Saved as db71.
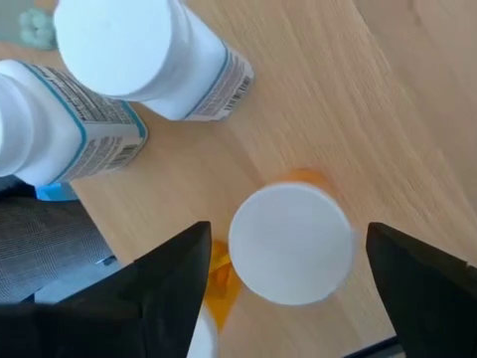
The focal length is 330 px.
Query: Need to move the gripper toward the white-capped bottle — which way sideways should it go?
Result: left
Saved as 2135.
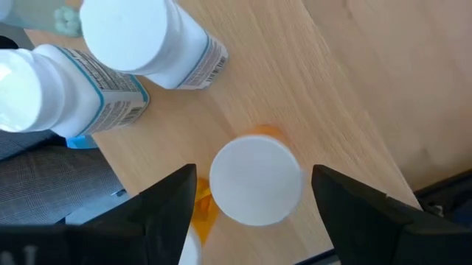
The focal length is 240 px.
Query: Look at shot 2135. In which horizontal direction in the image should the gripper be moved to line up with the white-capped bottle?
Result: left
